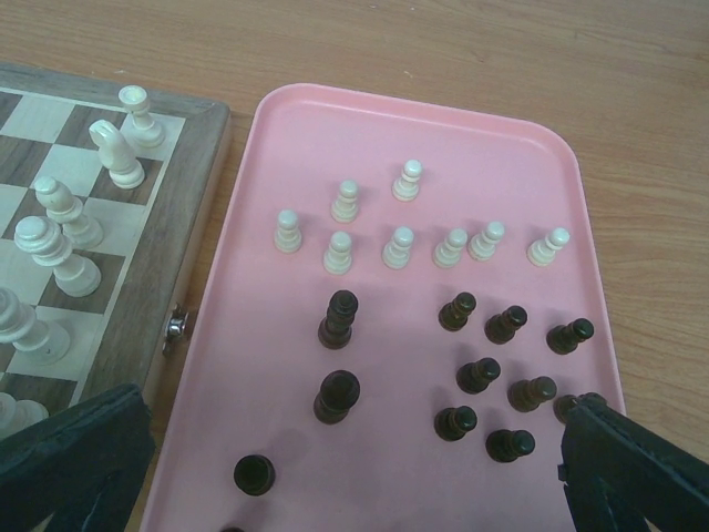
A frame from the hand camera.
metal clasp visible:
yes
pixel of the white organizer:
not in frame
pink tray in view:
yes
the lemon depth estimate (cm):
lemon not found
